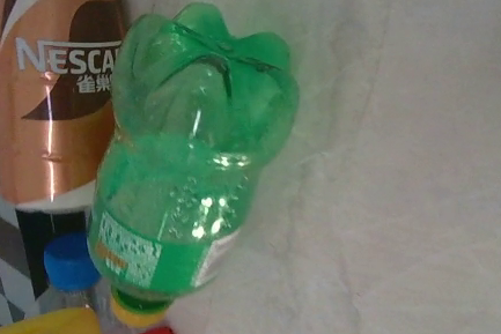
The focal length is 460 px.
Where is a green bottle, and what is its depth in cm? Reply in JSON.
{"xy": [191, 170], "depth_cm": 15.1}
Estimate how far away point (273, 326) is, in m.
0.23
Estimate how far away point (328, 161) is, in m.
0.18
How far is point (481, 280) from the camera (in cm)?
16.3
